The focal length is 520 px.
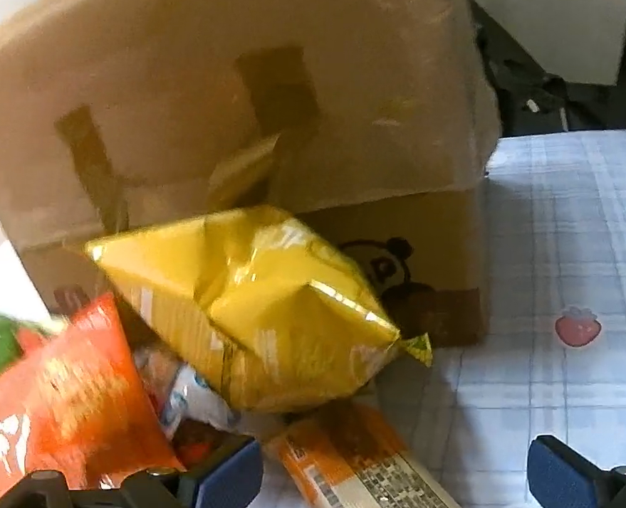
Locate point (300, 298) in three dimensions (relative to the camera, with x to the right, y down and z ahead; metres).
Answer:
(-0.004, 0.013, 0.163)

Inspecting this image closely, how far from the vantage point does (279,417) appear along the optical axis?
0.224m

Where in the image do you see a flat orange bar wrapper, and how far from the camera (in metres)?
(391, 496), 0.166 metres

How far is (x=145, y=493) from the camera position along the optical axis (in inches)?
3.32

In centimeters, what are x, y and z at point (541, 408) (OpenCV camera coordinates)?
(10.0, 6.8, 21.2)

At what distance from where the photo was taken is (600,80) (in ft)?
3.791

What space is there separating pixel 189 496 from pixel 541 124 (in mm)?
970

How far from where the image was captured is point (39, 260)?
33.1cm

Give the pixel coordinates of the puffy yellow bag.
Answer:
[256,311]

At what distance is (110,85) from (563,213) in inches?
11.82

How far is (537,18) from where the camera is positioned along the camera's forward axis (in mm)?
1233

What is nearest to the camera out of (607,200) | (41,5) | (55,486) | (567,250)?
(55,486)

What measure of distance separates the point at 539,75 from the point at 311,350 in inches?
36.50

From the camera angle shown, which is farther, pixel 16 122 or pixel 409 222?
pixel 16 122

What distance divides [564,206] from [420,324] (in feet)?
0.570

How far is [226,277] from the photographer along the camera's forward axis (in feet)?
0.578

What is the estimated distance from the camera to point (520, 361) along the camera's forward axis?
241mm

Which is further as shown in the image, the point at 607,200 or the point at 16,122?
the point at 607,200

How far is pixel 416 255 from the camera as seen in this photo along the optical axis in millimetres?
240

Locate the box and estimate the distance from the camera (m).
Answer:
[227, 77], 0.216 m
